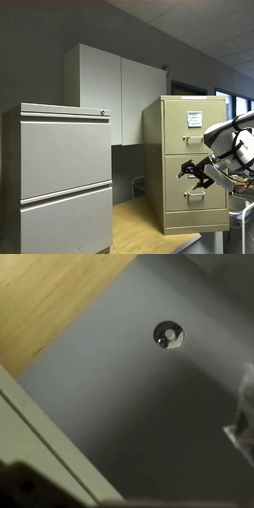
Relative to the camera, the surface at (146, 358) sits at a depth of 115.6cm.
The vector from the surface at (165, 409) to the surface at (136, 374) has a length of 10.5cm.
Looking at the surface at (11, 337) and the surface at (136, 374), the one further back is the surface at (136, 374).
